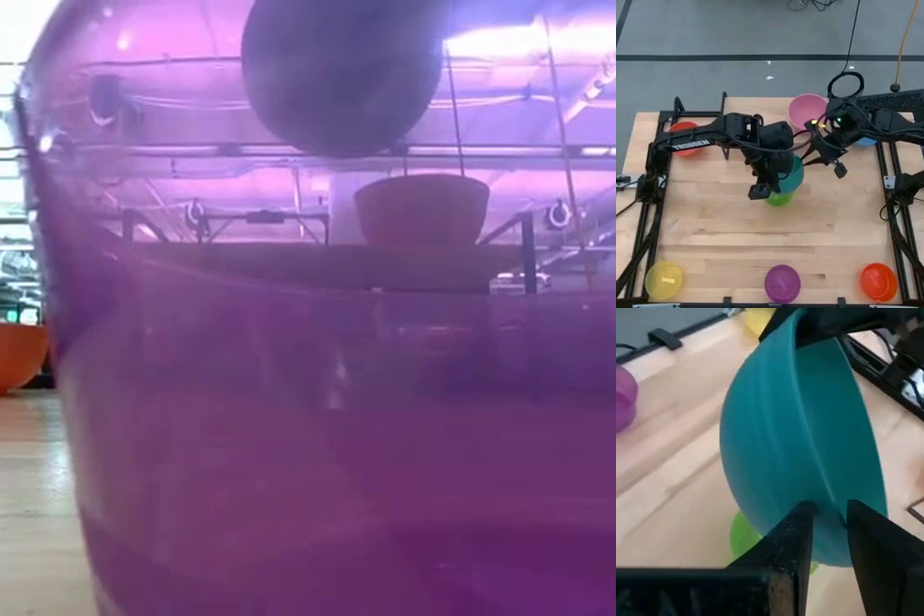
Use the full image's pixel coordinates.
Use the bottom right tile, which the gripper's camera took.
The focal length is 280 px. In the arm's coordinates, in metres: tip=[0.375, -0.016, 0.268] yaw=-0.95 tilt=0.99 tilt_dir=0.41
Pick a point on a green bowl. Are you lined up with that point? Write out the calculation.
Green bowl: pixel (743, 538)
Spot straight below the gripper: (825, 512)
Gap right in the picture ≈ -0.004 m
Gap up in the picture ≈ 0.078 m (measured in the arm's xy plane; from this camera angle, the point appears below the landing spot)
Picture right, in the arm's axes = (cos(yaw), sin(yaw)) = (cos(-0.95), sin(-0.95)) = (0.582, -0.813)
Picture up, in the arm's axes = (-sin(yaw), cos(yaw)) = (0.813, 0.582)
Move = gap right · picture right + gap up · picture up = -0.004 · (0.582, -0.813) + 0.078 · (0.813, 0.582) = (0.061, 0.049) m
New position = tip + move = (0.375, -0.016) + (0.061, 0.049) = (0.436, 0.033) m
Length of the move = √(0.061² + 0.049²) = 0.078 m
Lined up (within 0.02 m)? 0.078 ≥ 0.02, so no
